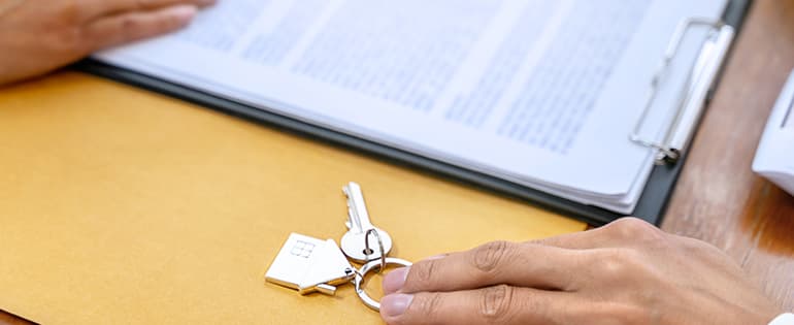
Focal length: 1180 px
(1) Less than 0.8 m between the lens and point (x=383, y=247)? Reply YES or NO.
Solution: YES
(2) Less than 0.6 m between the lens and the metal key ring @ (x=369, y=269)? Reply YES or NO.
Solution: YES
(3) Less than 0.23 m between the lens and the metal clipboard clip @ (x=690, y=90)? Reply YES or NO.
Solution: NO
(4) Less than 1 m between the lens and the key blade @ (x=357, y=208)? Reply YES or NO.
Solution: YES
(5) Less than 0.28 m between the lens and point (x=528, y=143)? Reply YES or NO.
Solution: NO
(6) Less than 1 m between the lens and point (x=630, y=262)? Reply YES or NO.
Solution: YES
